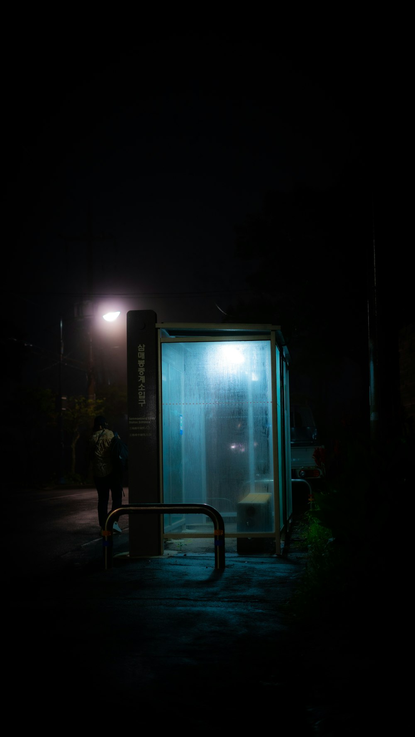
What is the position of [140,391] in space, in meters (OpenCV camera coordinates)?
(-0.92, 0.31, 9.34)

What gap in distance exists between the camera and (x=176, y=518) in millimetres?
10531

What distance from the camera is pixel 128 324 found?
9.42m

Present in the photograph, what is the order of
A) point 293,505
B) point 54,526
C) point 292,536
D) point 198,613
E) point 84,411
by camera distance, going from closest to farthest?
point 198,613 → point 292,536 → point 54,526 → point 293,505 → point 84,411

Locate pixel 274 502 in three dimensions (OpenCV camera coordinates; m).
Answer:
(0.90, 1.80, 9.14)

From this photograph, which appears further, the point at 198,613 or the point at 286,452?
the point at 286,452

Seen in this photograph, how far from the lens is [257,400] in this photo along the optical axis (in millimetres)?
9945

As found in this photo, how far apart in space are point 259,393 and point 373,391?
1.81m

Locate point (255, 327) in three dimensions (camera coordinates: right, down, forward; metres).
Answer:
(0.65, -0.54, 9.09)

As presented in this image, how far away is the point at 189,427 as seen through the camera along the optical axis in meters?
10.3

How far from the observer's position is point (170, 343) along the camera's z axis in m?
9.70

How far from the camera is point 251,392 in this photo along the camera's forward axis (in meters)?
9.98

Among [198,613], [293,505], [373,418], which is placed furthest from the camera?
[293,505]

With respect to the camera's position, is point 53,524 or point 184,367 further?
point 53,524

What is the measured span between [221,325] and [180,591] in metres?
3.64

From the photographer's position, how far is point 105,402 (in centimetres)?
3725

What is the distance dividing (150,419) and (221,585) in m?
2.71

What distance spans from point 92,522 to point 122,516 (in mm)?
3141

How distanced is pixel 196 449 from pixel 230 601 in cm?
379

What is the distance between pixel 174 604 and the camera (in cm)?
653

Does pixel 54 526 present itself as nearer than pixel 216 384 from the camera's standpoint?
No

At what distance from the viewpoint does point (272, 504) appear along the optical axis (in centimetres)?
964

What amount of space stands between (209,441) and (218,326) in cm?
192
